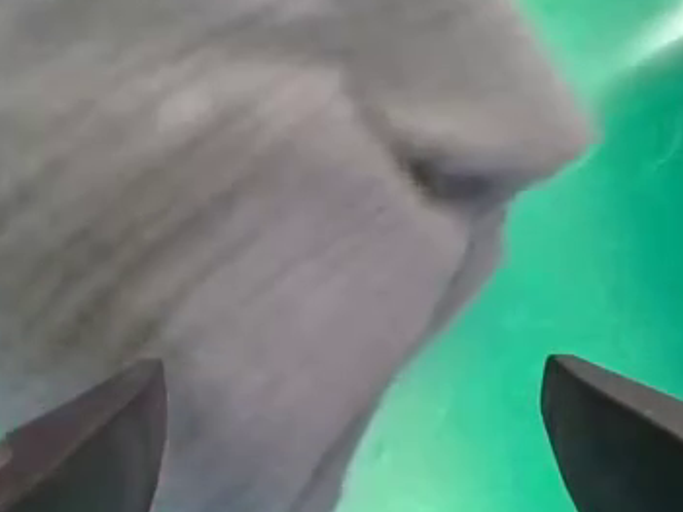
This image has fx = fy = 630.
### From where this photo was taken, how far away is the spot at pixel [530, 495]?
approx. 179 millimetres

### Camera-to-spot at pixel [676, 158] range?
approx. 264 millimetres

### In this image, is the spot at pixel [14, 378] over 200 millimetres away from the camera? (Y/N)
N

